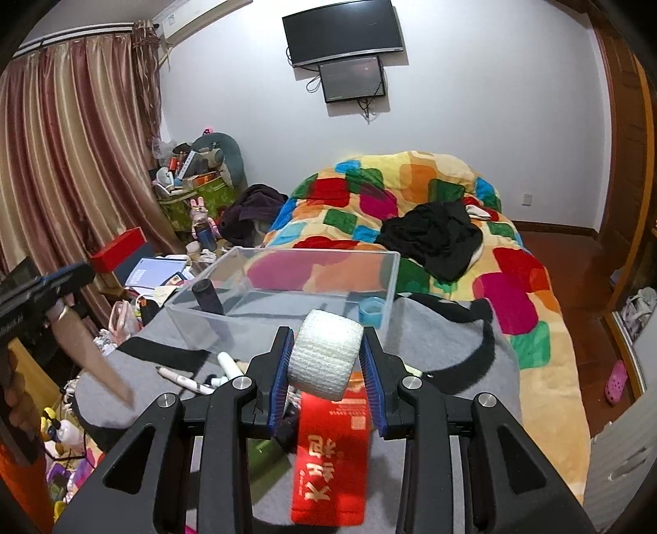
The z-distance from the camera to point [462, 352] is 0.240 m.
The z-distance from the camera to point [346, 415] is 0.171 m.
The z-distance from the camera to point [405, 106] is 1.321 m.
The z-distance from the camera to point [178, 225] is 1.800 m.
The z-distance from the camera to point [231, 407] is 0.062 m.
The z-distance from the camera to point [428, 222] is 0.676 m.
